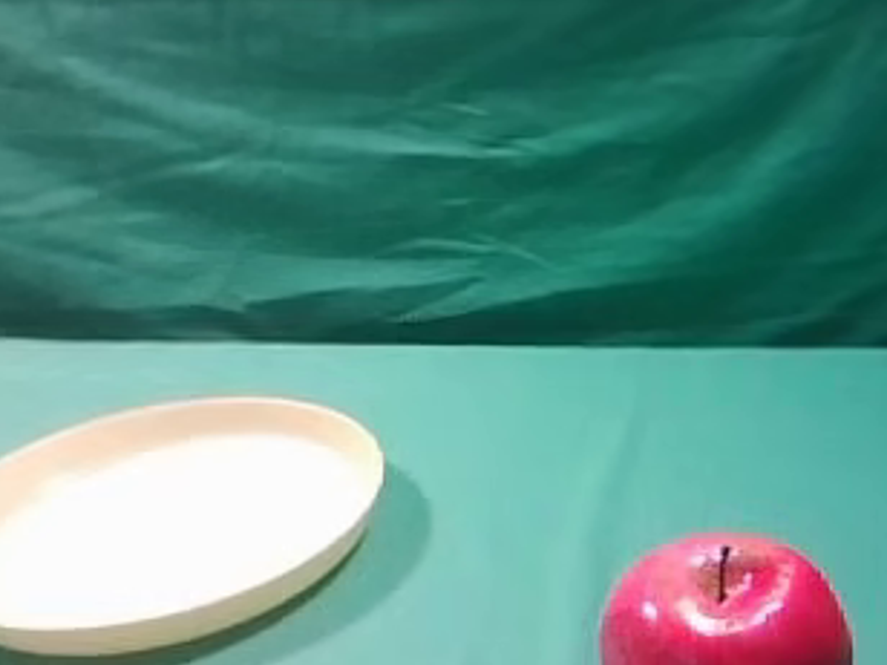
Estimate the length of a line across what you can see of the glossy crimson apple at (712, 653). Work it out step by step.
Real size: about 7.7 cm
Edges: (600, 656), (853, 651)
Apparent size = sqrt((853 - 600)^2 + (656 - 651)^2) = 253 px
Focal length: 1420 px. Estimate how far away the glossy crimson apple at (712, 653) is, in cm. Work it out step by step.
Depth = focal length * real size / apparent size = 1420 * 7.7 / 253 = 43.2 cm
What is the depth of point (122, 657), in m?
0.535
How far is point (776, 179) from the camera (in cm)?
72.7
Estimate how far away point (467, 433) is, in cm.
67.4
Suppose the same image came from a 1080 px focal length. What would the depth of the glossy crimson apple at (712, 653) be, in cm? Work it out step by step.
Depth = focal length * real size / apparent size = 1080 * 7.7 / 253 = 32.9 cm
